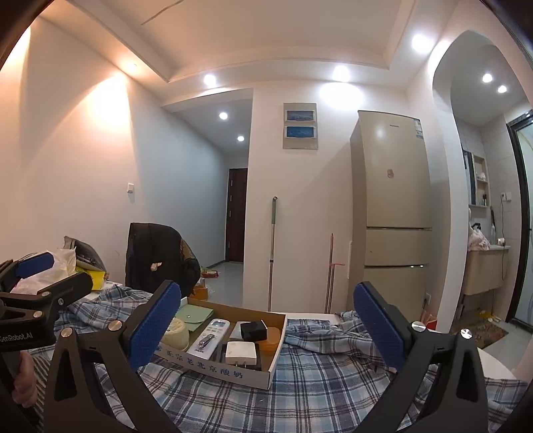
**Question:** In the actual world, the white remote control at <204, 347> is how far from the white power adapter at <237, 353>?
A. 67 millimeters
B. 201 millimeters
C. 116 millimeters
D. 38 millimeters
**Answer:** A

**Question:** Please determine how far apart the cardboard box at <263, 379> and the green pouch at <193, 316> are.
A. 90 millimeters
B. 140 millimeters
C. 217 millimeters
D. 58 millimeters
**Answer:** C

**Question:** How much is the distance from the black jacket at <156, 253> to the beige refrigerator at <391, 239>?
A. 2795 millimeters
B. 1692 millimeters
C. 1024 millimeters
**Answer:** B

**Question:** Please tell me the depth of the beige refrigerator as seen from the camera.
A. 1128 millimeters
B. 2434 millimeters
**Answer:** A

